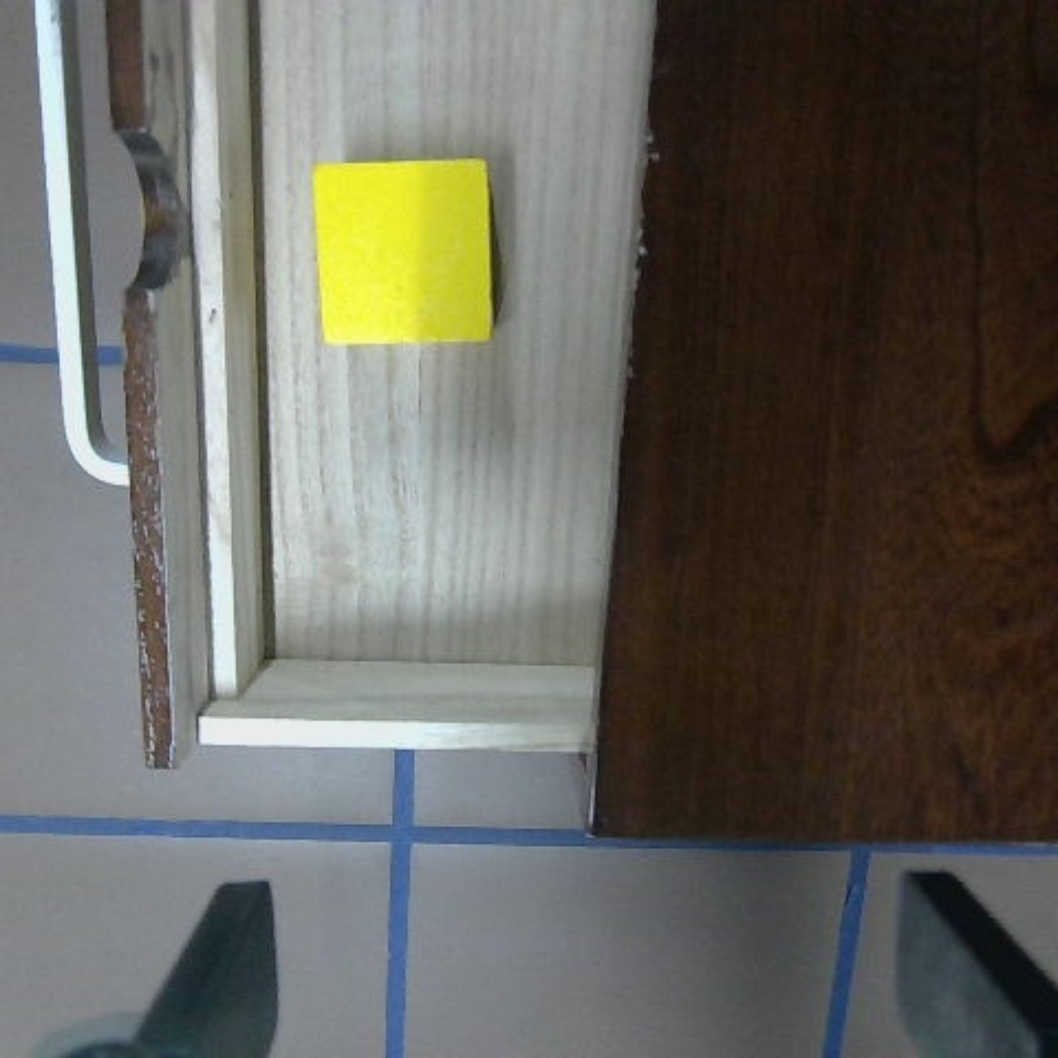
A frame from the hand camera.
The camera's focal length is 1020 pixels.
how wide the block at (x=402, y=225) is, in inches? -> Approx. 1.9 inches.
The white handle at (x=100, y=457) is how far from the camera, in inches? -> Approx. 12.7 inches.
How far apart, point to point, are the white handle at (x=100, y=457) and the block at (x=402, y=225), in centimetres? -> Approx. 12.2 centimetres.
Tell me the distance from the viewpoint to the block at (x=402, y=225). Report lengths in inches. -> Approx. 11.3 inches.
